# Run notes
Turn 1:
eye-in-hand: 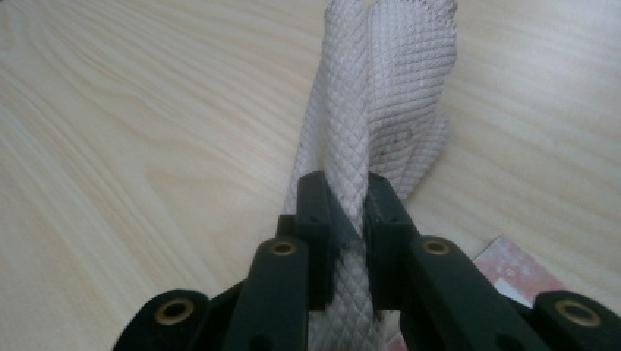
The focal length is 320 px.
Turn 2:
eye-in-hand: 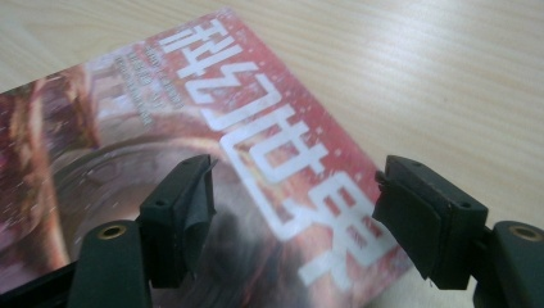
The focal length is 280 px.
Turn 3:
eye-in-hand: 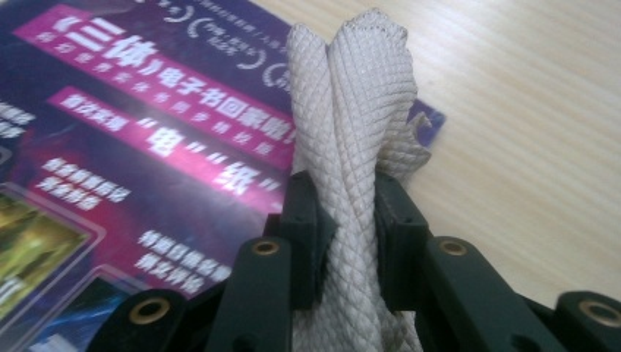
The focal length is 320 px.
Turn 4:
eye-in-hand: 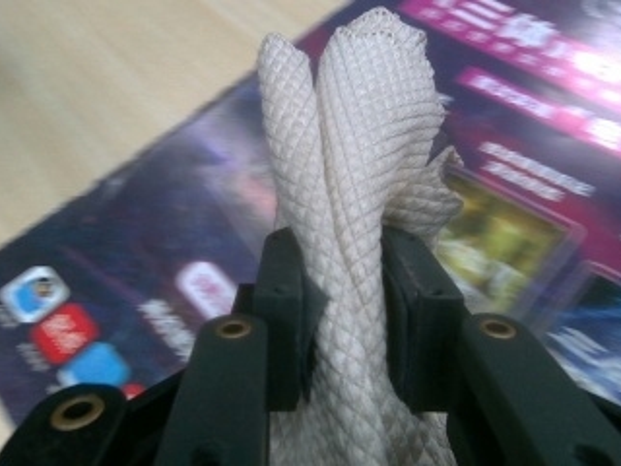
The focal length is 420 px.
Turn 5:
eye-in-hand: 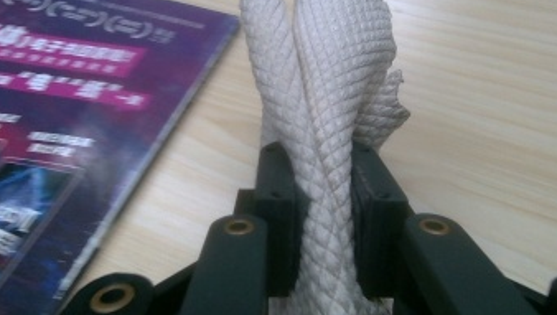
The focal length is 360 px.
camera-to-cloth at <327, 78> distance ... 8.5 cm
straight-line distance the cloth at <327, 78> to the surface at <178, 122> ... 11.7 cm
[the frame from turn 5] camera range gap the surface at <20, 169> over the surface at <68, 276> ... 2.2 cm
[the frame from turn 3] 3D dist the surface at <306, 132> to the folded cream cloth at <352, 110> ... 1.4 cm
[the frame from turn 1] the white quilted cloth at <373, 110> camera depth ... 9.9 cm
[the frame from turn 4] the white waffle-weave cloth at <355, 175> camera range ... 8.0 cm
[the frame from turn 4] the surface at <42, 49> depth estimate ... 16.8 cm
